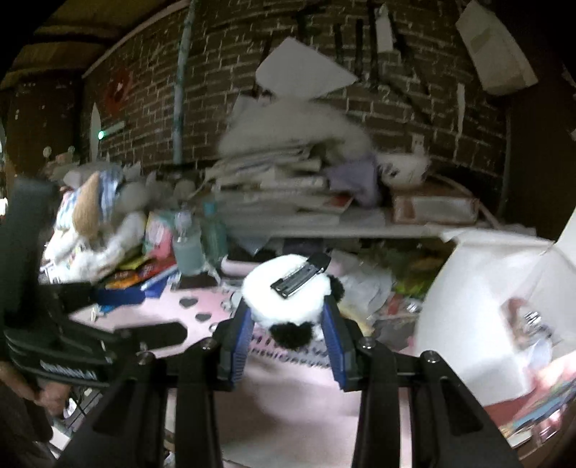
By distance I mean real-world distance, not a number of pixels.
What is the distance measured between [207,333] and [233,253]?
0.484 ft

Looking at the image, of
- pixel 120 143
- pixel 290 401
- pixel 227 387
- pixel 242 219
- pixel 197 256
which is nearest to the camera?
pixel 227 387

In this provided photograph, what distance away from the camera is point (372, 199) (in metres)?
0.378

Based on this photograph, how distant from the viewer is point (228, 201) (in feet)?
1.330

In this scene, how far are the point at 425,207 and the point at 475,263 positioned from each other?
8.09 inches

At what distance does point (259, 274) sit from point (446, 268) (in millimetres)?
157

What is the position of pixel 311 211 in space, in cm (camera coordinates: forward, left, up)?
(36.5, -4.0, 5.4)

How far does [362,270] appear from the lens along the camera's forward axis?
1.148ft

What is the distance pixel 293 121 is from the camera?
17.83 inches

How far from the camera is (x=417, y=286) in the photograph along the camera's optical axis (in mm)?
298

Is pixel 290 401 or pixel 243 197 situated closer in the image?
pixel 290 401

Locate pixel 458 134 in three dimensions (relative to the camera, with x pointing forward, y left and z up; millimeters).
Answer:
(468, -532, 341)

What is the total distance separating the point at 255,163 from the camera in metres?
0.392

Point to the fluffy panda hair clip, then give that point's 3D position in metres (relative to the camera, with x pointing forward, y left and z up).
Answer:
[288, 298], at (0.113, 0.000, -0.029)

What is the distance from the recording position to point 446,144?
0.496m

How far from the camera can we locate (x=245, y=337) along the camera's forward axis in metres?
0.095

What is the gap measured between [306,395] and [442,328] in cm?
13.3

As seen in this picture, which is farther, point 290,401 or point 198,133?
point 198,133
